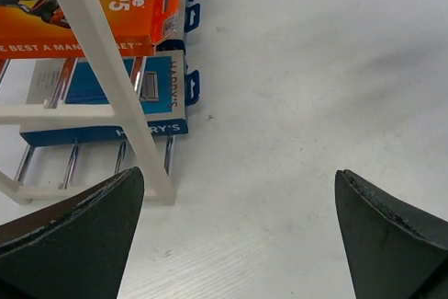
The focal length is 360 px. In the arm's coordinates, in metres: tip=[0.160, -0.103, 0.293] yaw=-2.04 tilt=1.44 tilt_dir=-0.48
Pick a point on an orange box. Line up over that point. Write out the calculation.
Orange box: at (12, 18)
Spot straight below the gripper: (238, 287)
Error right in the picture ~ -0.185 m
Error up in the picture ~ 0.161 m
Picture right, in the arm's axes = (cos(yaw), sin(yaw)) = (cos(-2.04), sin(-2.04)) = (-0.452, -0.892)
Picture up, in the arm's axes = (-sin(yaw), cos(yaw)) = (0.892, -0.452)
Move = error right * picture right + error up * picture up = -0.185 * (-0.452, -0.892) + 0.161 * (0.892, -0.452) = (0.227, 0.092) m
Target = tip + move = (0.160, -0.103) + (0.227, 0.092) = (0.387, -0.011) m
Distance to move = sqrt(0.227**2 + 0.092**2) = 0.245 m
Already lined up (within 0.02 m)? 0.245 >= 0.02, so no
